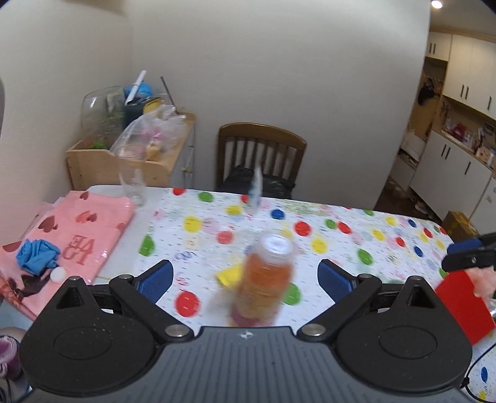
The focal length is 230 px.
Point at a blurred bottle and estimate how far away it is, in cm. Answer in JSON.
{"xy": [267, 279], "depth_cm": 24.5}
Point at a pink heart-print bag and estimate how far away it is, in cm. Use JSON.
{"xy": [77, 236], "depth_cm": 40.6}
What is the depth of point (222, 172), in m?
1.251
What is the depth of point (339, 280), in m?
0.112
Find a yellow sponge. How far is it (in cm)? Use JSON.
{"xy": [229, 274], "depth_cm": 40.2}
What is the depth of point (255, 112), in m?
1.115
